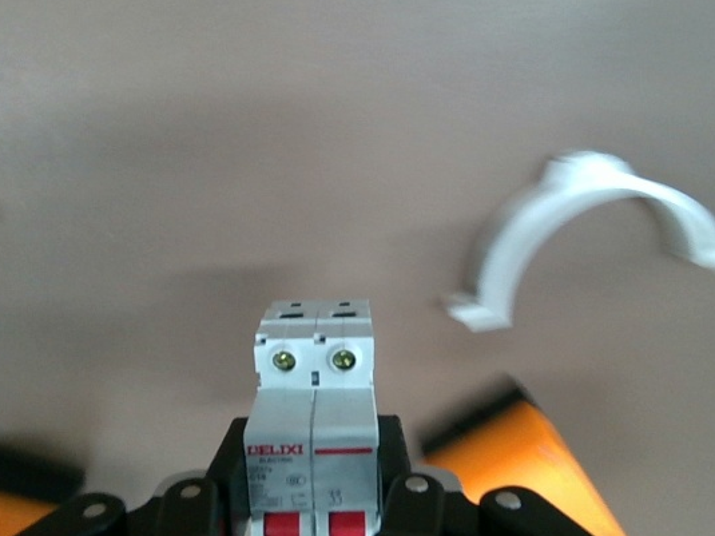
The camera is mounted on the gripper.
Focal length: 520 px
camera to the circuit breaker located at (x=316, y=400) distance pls 5.9 inches
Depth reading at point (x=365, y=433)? 5.4 inches
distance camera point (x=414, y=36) 9.2 inches
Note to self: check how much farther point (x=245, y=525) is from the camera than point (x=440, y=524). 1.4 inches
